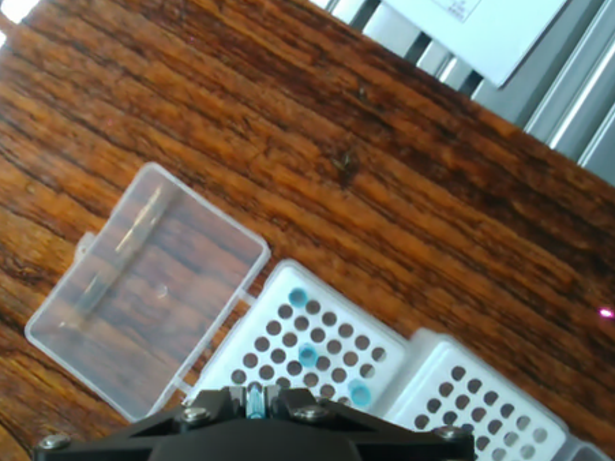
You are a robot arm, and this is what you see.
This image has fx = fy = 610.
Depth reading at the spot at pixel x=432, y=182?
38 cm

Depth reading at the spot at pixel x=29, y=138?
37 cm

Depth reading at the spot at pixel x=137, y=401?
36 cm

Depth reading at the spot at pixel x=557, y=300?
39 cm

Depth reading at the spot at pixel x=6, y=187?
37 cm

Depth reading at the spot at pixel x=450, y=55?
39 cm

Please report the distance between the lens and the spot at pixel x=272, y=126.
38 cm

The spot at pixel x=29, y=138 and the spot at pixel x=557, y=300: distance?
34 cm

